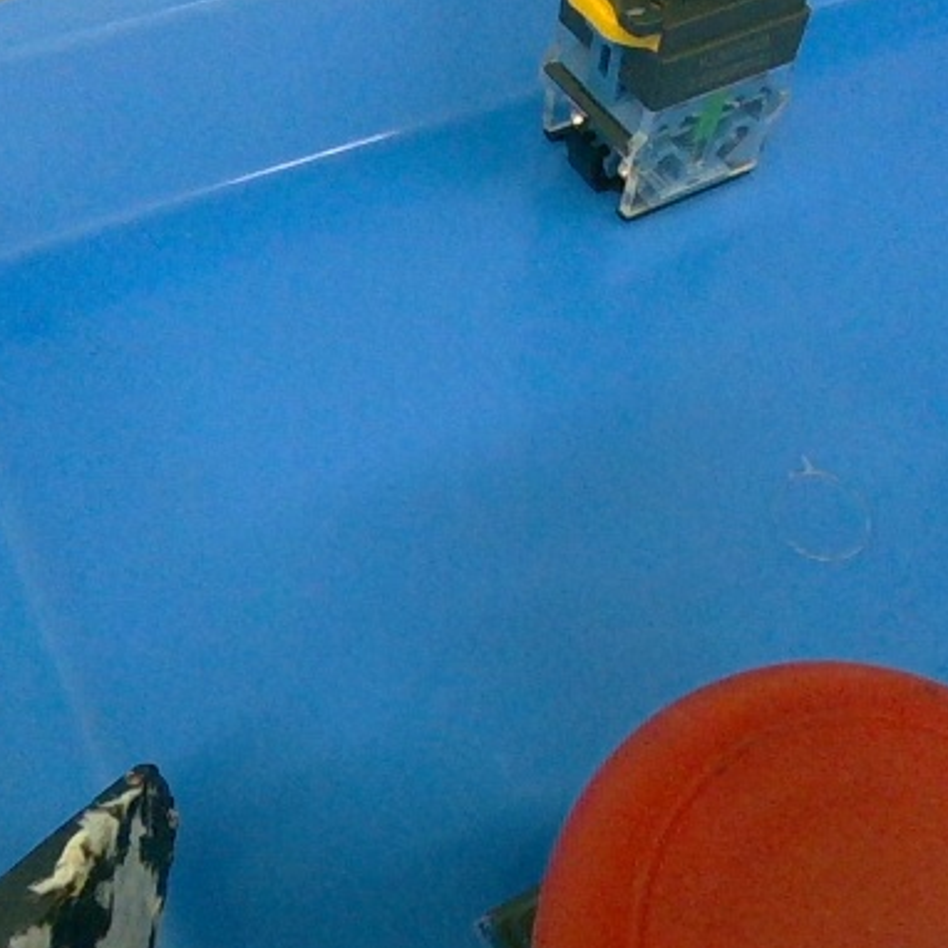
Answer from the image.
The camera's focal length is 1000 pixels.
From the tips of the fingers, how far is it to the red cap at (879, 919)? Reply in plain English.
Looks like 1.6 inches.
